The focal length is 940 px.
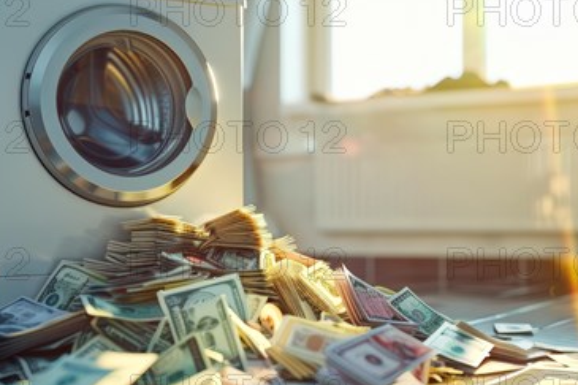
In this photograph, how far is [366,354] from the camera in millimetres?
1570

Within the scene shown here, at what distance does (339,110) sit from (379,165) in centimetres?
40

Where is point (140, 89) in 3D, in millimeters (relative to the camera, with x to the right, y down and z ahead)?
(-387, -268, 2452)

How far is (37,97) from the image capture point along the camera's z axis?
7.24ft

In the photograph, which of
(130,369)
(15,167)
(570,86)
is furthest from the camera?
(570,86)

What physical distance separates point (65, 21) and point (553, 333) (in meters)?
1.44

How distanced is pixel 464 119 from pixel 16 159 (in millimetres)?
2375

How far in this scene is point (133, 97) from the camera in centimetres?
244

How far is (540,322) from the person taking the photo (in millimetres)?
2631

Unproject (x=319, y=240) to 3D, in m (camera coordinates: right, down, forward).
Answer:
(0.14, 0.23, 4.49)

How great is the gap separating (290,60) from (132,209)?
244 cm

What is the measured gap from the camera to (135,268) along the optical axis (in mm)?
2196

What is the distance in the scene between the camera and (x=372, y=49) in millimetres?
4544

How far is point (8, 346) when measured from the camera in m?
1.76

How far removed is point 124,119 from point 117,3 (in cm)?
29

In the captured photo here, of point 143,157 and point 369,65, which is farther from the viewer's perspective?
point 369,65

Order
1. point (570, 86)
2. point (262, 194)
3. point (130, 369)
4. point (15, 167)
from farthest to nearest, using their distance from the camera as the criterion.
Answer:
point (262, 194)
point (570, 86)
point (15, 167)
point (130, 369)

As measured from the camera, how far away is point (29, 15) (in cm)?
225

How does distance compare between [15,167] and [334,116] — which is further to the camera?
[334,116]

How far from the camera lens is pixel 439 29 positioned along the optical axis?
4.34 meters

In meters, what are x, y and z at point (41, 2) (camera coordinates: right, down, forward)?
(-0.60, -0.46, 2.27)

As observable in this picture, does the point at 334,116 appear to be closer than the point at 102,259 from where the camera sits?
No

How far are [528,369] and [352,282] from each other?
464 mm
